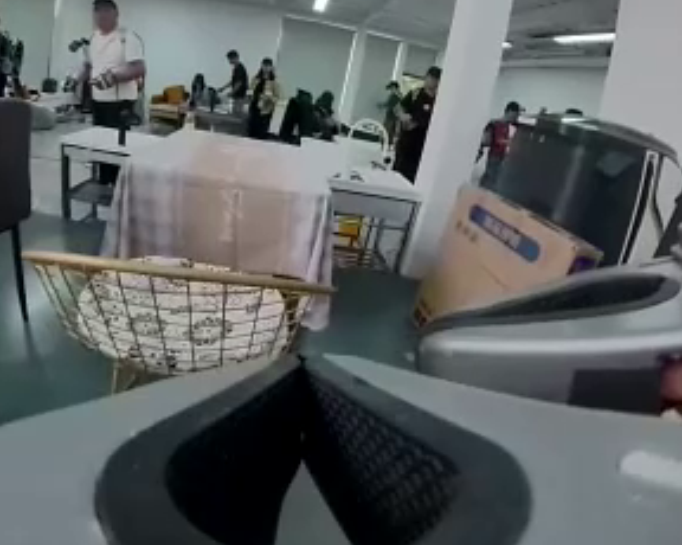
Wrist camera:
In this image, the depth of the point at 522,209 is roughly 116.0 cm.
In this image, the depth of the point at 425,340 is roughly 12.1 cm.
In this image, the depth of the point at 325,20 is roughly 426.6 cm.
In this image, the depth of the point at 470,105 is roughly 162.6 cm.
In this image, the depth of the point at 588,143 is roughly 107.8 cm.
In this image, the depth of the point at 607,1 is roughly 256.8 cm.
